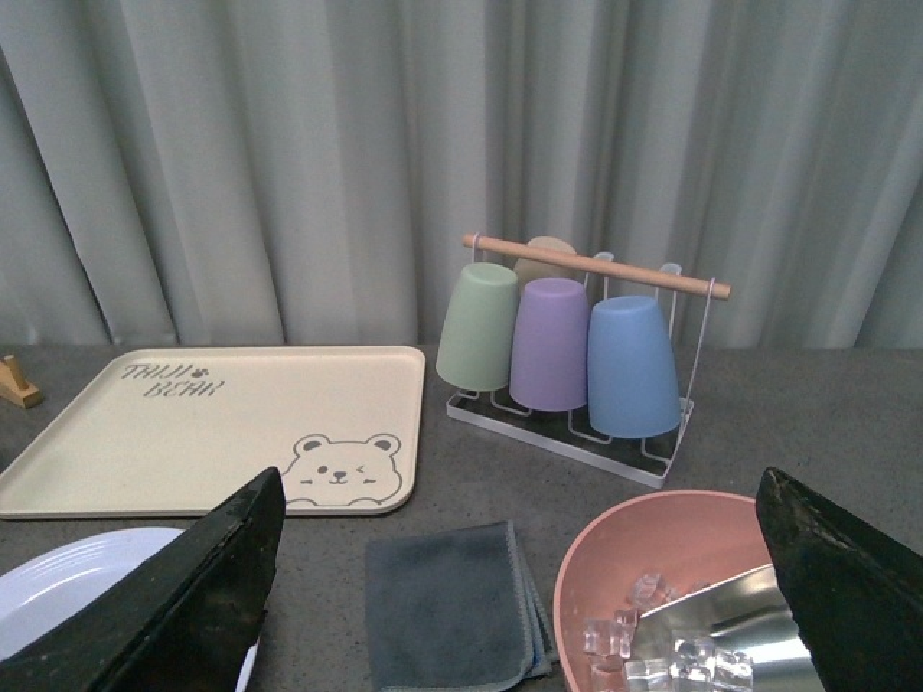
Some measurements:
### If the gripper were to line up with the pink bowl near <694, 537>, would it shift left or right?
right

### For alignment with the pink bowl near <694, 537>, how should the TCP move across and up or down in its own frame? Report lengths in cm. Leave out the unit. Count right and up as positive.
(14.8, -23.2)

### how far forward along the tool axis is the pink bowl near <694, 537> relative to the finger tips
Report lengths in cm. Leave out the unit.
19.7

